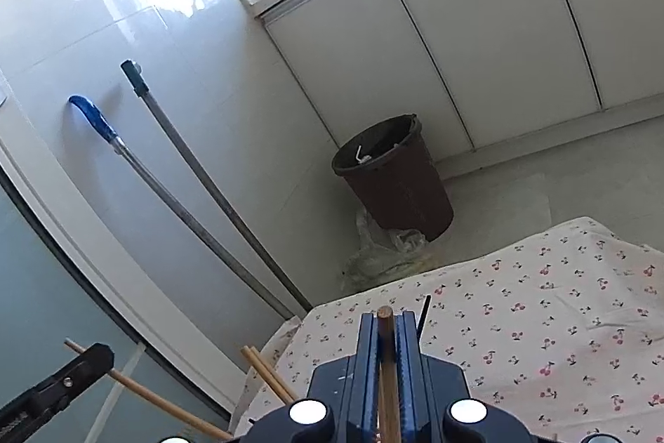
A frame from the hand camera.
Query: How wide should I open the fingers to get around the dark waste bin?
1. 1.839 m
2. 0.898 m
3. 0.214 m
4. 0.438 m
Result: 3. 0.214 m
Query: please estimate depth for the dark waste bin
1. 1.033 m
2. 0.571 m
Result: 1. 1.033 m
